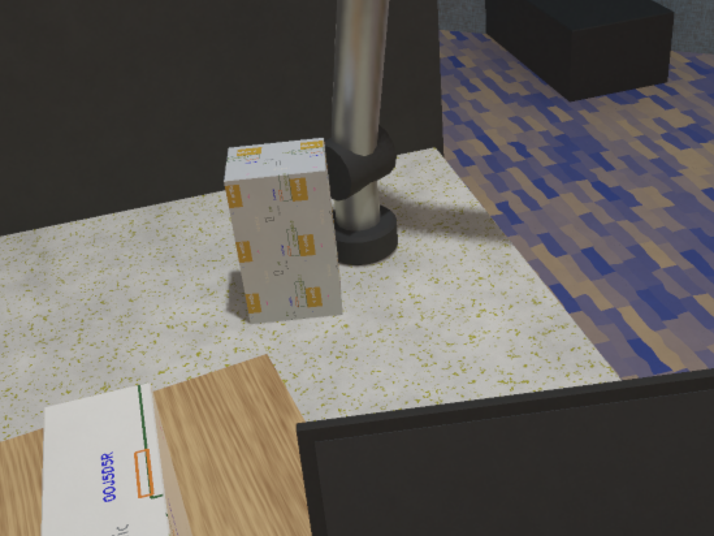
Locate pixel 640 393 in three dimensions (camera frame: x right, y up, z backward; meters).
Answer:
(0.155, -0.069, -0.509)

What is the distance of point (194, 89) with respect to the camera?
107.3cm

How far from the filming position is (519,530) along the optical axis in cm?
53.5

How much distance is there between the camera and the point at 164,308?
95.0 centimetres

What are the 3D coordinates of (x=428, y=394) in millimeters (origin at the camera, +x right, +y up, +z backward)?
(62, -110, -807)

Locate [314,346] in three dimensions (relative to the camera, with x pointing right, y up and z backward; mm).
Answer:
(-41, -75, -877)

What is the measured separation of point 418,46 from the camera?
44.05 inches

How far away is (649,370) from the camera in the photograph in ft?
6.942

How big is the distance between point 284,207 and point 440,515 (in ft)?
1.277

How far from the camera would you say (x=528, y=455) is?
0.517 m

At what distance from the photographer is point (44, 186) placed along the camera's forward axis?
1.088m

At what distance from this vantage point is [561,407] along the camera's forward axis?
20.02 inches

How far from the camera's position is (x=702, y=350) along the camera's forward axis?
7.074 ft
